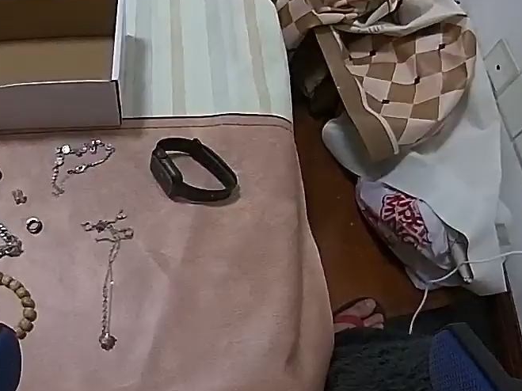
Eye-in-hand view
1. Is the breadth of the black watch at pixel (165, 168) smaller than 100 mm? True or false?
true
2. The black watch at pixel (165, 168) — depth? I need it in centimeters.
About 40.9 cm from the camera.
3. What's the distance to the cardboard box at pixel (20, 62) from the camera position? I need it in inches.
18.6 in, roughly.
